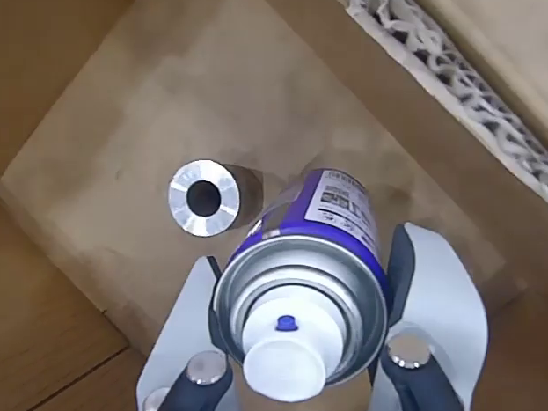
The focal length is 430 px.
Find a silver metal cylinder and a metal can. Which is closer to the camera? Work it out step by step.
Silver metal cylinder: at (213, 197), depth ~ 22.4 cm
Metal can: at (299, 304), depth ~ 9.3 cm
Comparison: 9.3 < 22.4
Closer to the camera: metal can
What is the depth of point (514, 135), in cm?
9.4
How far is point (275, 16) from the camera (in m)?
0.243
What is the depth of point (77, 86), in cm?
27.1
